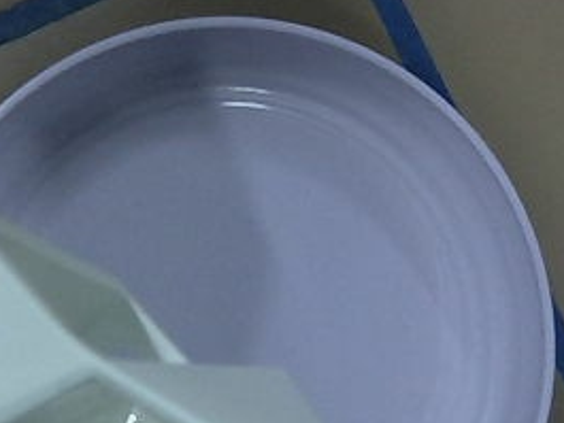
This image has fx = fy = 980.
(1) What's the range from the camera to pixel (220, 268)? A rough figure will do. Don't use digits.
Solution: twelve inches
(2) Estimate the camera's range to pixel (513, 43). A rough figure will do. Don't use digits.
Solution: thirteen inches
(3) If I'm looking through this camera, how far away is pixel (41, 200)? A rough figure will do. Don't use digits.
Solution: twelve inches
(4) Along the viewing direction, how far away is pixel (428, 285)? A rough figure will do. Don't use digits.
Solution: thirteen inches
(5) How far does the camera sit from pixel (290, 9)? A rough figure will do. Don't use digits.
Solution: thirteen inches
